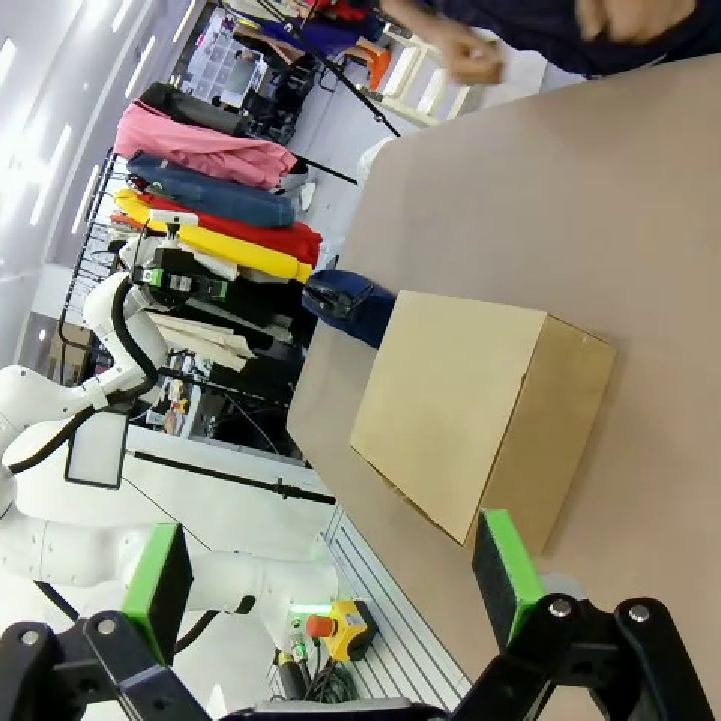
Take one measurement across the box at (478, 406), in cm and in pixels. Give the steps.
Real size ≈ 18.0 cm
Edges: (435, 524), (514, 308)
Apparent size = √((514 - 435)² + (524 - 308)²) = 230 px
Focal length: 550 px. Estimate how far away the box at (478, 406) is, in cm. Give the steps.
Depth = focal length · real size / apparent size = 550 · 18.0 / 230 = 43.0 cm
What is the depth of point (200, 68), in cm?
661.6
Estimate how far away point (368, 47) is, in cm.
384.7
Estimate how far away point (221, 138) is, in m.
1.947
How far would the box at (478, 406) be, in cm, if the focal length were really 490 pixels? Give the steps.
Depth = focal length · real size / apparent size = 490 · 18.0 / 230 = 38.3 cm
